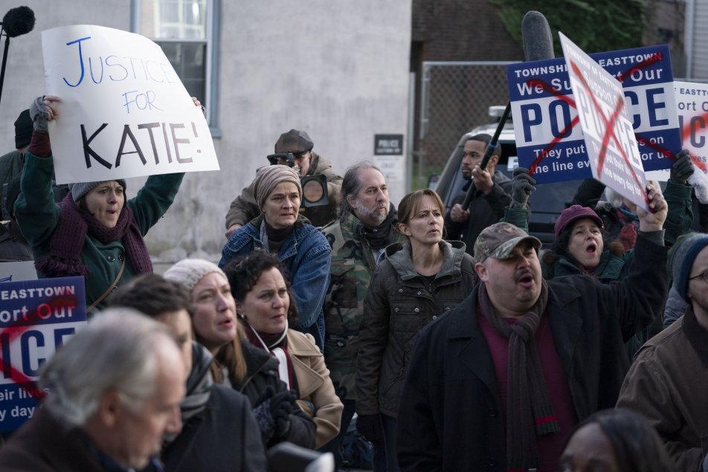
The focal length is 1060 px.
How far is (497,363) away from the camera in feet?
14.2

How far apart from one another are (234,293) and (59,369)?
2105 millimetres

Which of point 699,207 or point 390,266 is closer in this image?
point 390,266

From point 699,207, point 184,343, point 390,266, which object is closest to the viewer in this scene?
point 184,343

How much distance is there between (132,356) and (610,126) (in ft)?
9.91

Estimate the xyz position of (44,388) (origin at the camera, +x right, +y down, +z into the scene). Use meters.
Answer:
(-1.31, 0.65, 4.50)

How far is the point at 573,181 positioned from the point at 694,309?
5.02m

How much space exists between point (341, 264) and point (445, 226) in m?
1.98

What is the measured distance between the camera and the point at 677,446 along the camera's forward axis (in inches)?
154

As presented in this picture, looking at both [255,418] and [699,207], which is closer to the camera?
[255,418]

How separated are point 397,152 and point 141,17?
10.8 feet

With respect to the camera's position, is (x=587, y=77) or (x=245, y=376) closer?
(x=245, y=376)

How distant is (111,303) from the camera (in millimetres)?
3347

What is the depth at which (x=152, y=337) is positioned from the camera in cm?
246

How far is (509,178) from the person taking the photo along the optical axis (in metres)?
8.79

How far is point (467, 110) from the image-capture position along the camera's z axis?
18755 millimetres

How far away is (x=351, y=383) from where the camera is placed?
615 cm

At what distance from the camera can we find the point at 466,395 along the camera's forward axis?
4315 millimetres

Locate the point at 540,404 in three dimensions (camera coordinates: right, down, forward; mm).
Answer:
(731, 662, 4167)

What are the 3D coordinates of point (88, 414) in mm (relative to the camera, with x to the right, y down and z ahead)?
(-603, 405, 2409)

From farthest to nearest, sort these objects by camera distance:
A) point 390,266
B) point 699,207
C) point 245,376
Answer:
point 699,207
point 390,266
point 245,376

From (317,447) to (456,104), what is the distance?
50.3 ft

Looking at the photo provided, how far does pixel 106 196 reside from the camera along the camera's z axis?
520 cm
